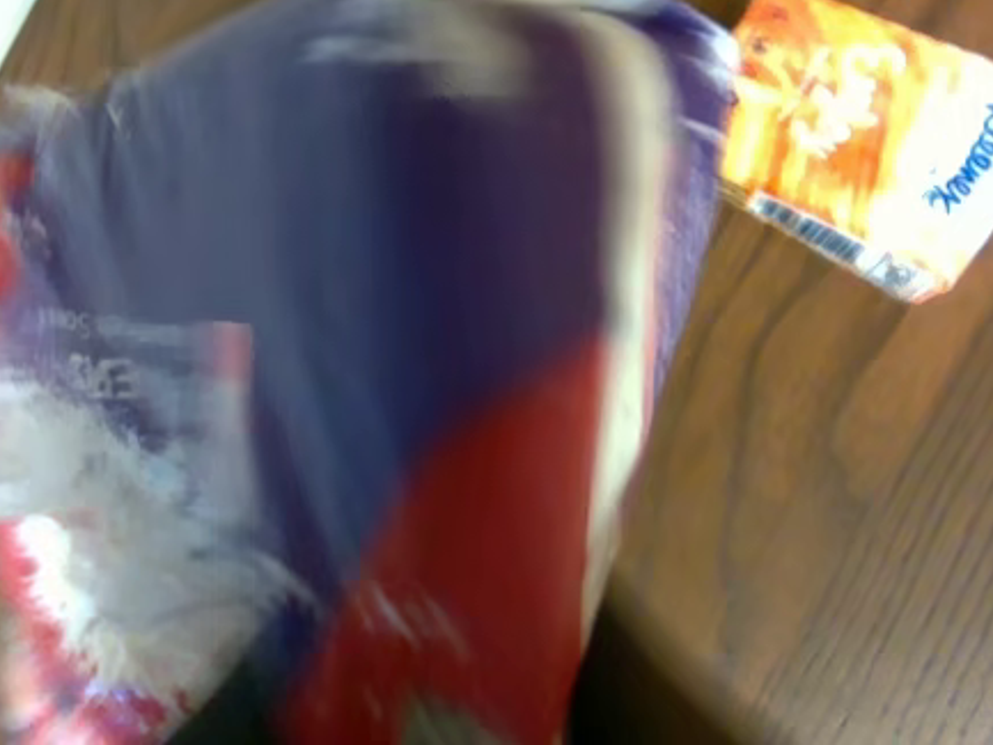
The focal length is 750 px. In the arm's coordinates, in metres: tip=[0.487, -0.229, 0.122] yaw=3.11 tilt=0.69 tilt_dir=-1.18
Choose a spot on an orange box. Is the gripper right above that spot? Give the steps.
Orange box: at (888, 127)
Going straight down, the gripper lands at: (570, 530)
Error right in the picture ≈ 0.081 m
Error up in the picture ≈ 0.096 m
Picture right, in the arm's axes = (cos(yaw), sin(yaw)) = (cos(3.11), sin(3.11)) = (-1.000, 0.032)
Picture up, in the arm's axes = (-sin(yaw), cos(yaw)) = (-0.032, -1.000)
Move = error right × picture right + error up × picture up = 0.081 × (-1.000, 0.032) + 0.096 × (-0.032, -1.000) = (-0.084, -0.093) m
New position = tip + move = (0.487, -0.229) + (-0.084, -0.093) = (0.403, -0.322) m
Length of the move = √((-0.084)² + (-0.093)²) = 0.125 m
Lined up (within 0.02 m)? 0.125 ≥ 0.02, so no
